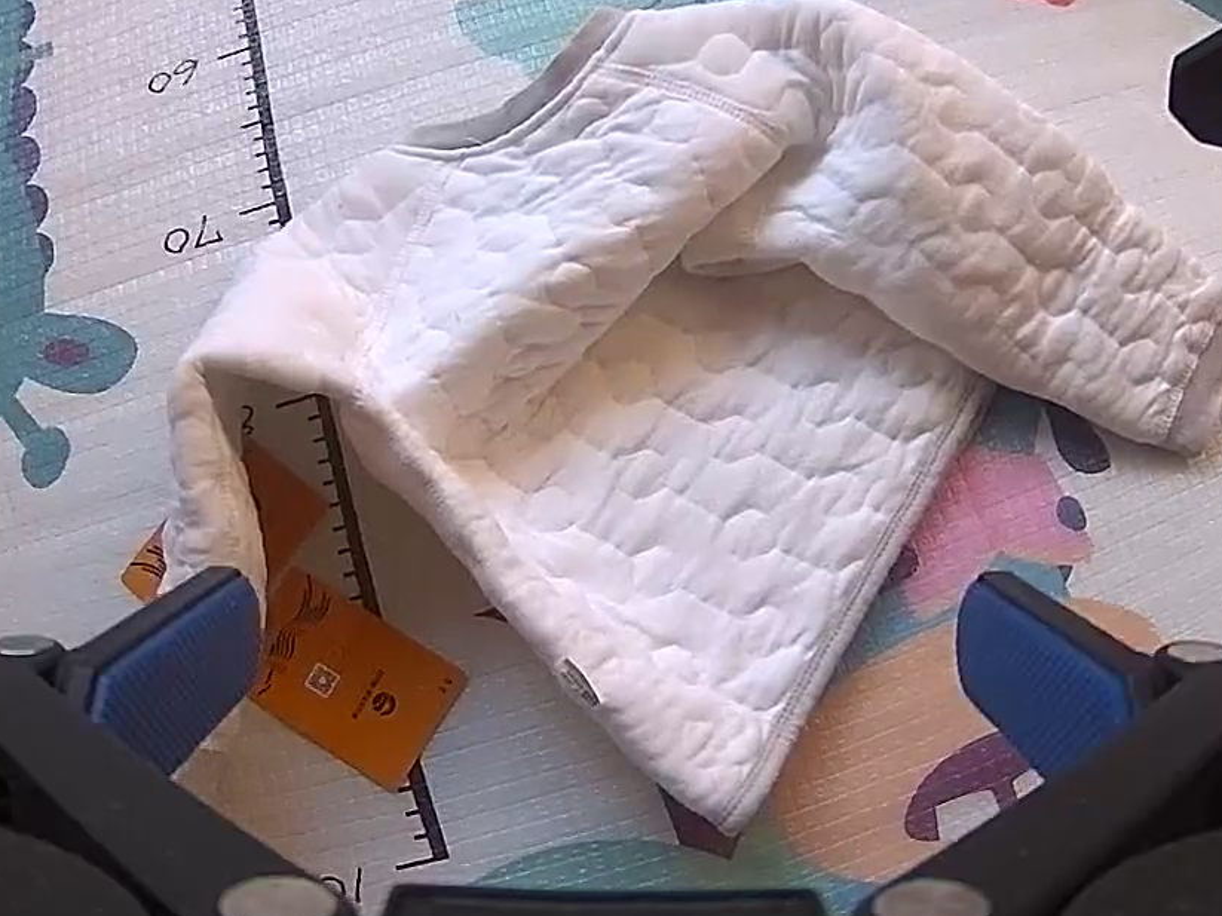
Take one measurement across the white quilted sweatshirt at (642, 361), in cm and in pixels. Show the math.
Actual span: about 26.0 cm
Endpoints: (448, 127), (857, 620)
Span in pixels = sqrt((857 - 448)^2 + (620 - 127)^2) = 641 px
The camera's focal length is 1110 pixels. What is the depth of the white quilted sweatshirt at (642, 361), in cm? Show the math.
Depth = focal length * actual span / span in pixels = 1110 * 26.0 / 641 = 45.0 cm
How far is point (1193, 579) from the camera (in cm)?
39.5
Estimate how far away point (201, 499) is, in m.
0.34
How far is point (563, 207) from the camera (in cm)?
42.5
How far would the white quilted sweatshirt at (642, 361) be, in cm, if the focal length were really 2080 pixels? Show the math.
Depth = focal length * actual span / span in pixels = 2080 * 26.0 / 641 = 84.4 cm
